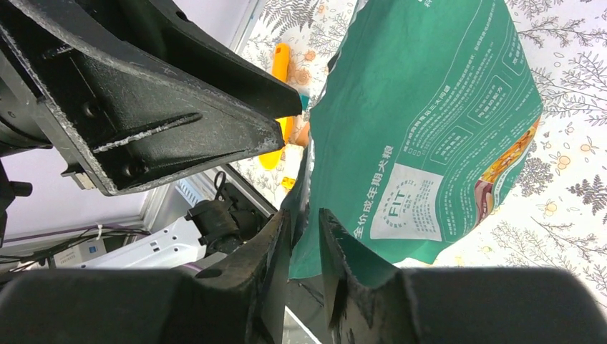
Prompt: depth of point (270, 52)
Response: 24 inches

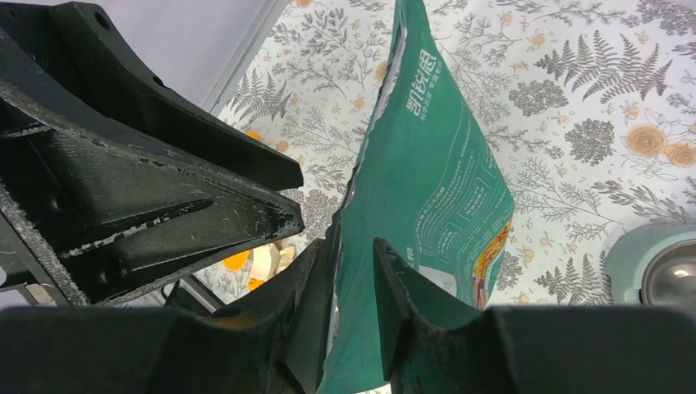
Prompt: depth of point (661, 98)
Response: 18 inches

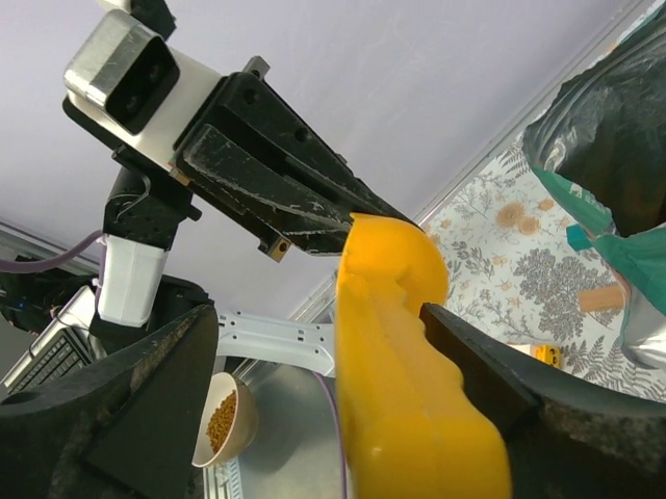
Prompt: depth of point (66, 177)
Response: 27 inches

